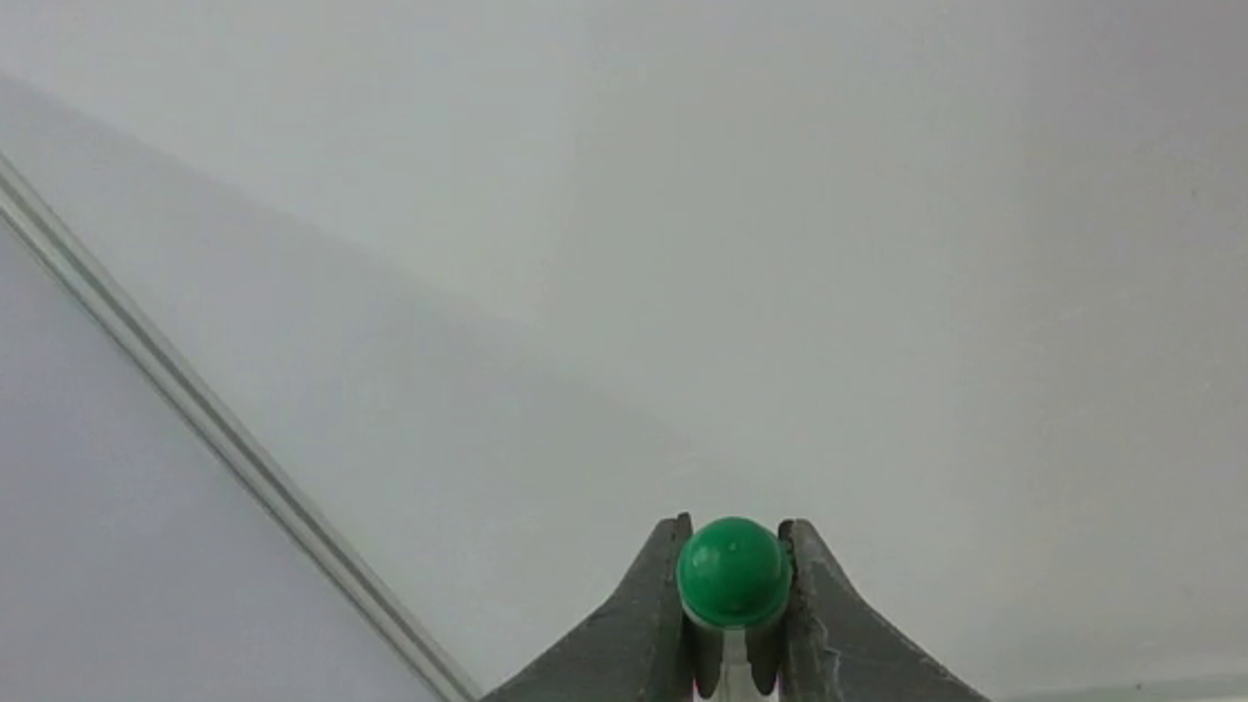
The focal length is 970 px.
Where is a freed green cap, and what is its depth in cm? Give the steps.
Position in the image: (736, 566)
Endpoints: (676, 572), (790, 572)
Size in pixels = 790 − 676 = 114 px
Physical size ≈ 1.3 cm
Distance from the camera = focal length × physical size / size in pixels = 970 × 1.3 / 114 = 11.1 cm
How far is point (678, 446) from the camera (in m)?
0.66
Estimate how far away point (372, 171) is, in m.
0.65
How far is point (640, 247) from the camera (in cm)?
58.1
